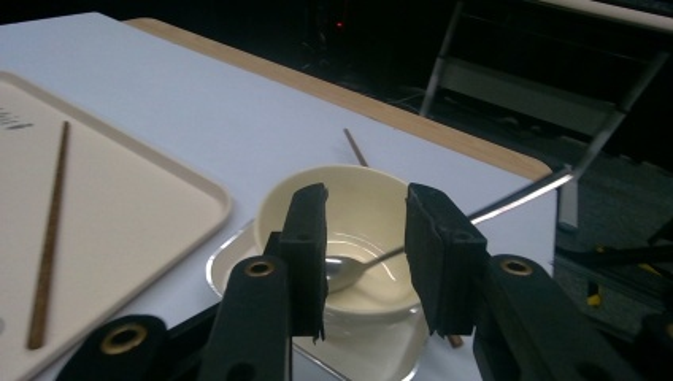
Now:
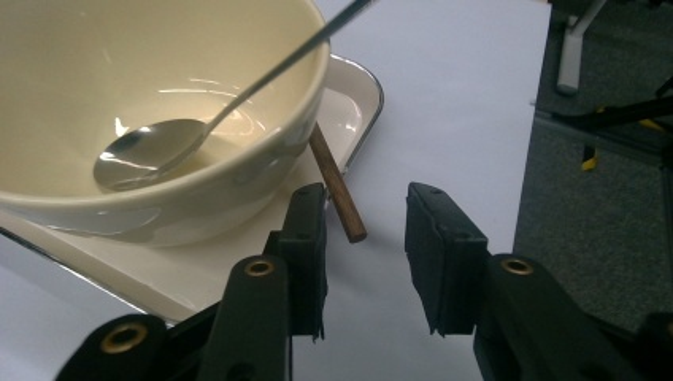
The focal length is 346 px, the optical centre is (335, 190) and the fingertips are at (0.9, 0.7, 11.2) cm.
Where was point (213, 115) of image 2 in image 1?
[366, 259]
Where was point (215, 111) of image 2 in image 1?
[367, 257]
